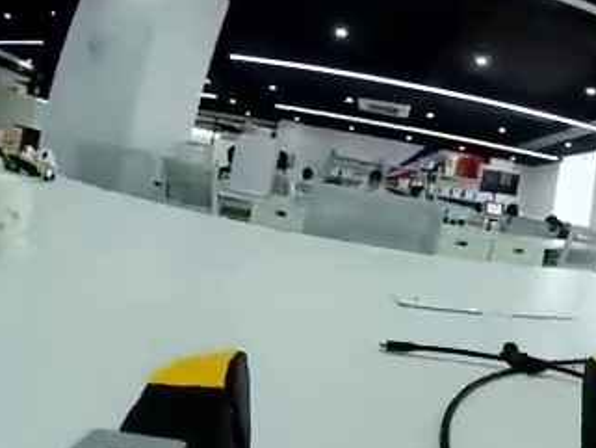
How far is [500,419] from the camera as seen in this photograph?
0.790 feet

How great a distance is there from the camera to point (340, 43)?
15.218ft

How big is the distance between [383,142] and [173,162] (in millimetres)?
3409

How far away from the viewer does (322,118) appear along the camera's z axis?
535.3 cm

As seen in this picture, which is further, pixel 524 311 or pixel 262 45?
pixel 262 45

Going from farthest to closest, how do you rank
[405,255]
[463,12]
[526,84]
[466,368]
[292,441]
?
[526,84] > [463,12] > [405,255] > [466,368] > [292,441]

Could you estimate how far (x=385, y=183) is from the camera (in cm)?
516.0

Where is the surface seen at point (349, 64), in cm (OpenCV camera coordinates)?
(66.4, -222.5, 514.3)

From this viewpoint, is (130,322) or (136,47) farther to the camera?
(136,47)

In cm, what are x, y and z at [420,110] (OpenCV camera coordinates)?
(162.8, -152.9, 494.0)

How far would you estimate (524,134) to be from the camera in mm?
4724

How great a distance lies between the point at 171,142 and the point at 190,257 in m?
2.897

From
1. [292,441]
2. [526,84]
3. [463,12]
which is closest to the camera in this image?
[292,441]

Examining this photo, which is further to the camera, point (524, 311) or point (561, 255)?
point (561, 255)

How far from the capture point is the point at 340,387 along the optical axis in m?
0.292

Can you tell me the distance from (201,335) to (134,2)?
3.112 meters

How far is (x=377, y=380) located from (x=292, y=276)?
0.351 m

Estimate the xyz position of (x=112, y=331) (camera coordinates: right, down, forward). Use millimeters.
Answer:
(-170, 97, 312)

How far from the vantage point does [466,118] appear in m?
4.914

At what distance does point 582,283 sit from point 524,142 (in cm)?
482.6

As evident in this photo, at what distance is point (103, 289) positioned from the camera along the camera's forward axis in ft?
1.333

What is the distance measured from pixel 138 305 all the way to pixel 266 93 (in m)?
5.371

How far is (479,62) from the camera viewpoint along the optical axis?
160.73 inches
